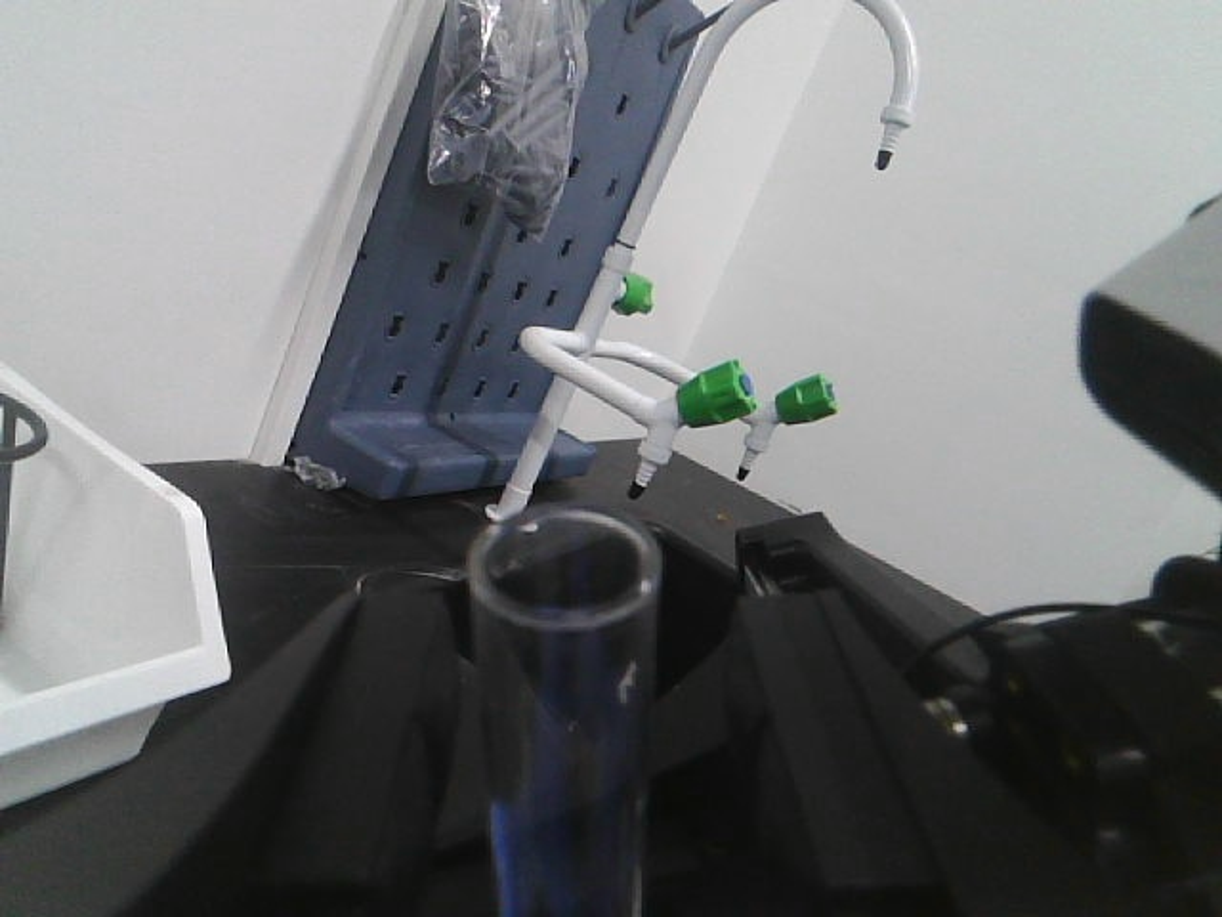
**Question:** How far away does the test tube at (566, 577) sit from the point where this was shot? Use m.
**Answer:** 0.098 meters

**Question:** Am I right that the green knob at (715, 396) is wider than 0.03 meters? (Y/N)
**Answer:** Y

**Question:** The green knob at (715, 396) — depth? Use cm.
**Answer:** 66.0 centimeters

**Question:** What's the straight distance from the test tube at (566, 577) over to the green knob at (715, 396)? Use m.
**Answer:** 0.570 meters

